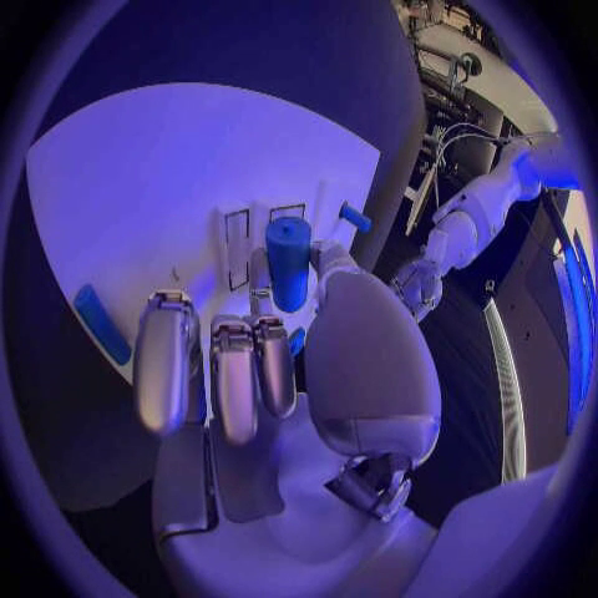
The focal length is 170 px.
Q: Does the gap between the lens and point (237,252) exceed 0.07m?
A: Yes.
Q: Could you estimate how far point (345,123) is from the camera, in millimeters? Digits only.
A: 151
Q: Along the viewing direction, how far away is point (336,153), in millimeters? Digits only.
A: 166
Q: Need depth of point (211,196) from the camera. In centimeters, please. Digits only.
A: 9.9
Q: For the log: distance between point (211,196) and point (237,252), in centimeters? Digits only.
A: 4.0
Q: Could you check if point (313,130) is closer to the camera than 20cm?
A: Yes.
